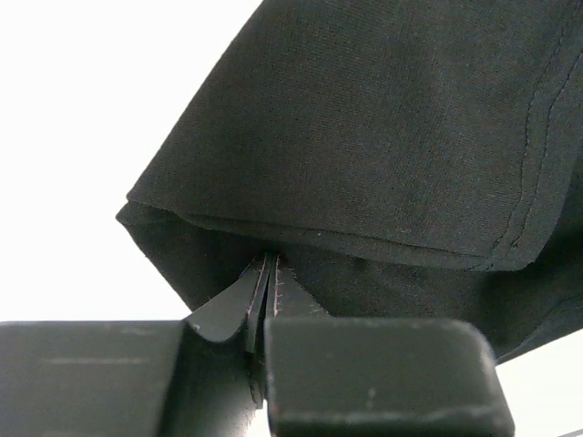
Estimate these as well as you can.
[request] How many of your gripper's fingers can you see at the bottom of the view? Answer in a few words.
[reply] Two fingers
[request] camera to the point at (355, 185) distance pls
A rough figure will do. Write numbers in words.
[reply] one hundred twenty-nine millimetres
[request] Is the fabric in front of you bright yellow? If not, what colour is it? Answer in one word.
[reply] Black
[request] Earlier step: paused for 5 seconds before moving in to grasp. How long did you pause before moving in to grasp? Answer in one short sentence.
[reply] I paused for 5 seconds.
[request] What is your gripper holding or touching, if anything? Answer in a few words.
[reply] A piece of dark fabric
[request] Say how far the stitched hem at (526, 173) is from the point at (302, 253). A rough figure will do. Write numbers in words.
[reply] ninety-seven millimetres
[request] Along the viewing direction, how far away is the stitched hem at (526, 173)? A rough figure will do. Write numbers in words.
[reply] one hundred forty-five millimetres
